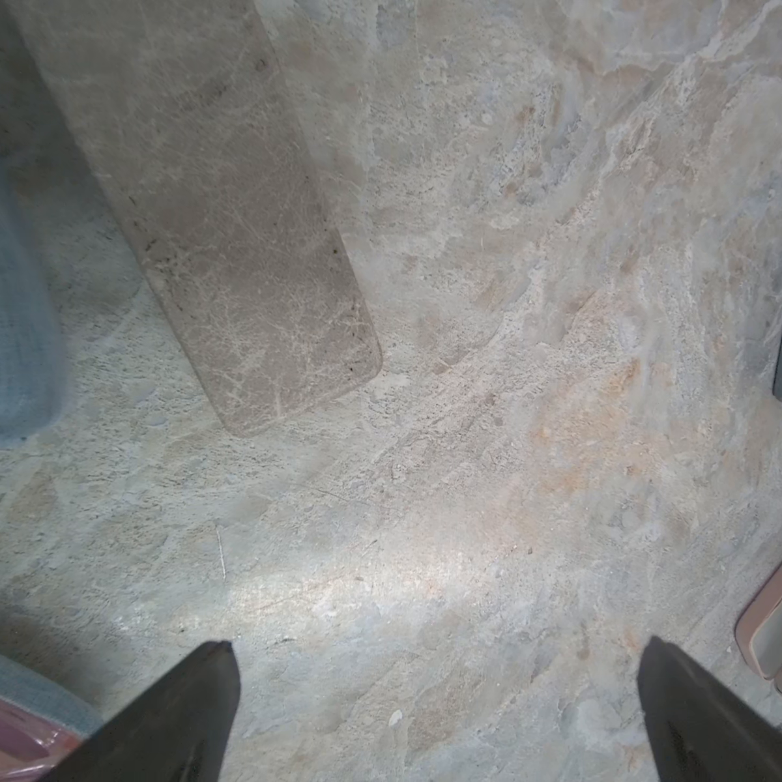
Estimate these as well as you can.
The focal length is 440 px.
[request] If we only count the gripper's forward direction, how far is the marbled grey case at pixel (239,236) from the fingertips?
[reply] about 3.7 in
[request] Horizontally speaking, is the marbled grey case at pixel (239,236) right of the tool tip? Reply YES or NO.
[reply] NO
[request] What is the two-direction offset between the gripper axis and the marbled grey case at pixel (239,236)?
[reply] 2.7 in to the left, then 2.7 in up
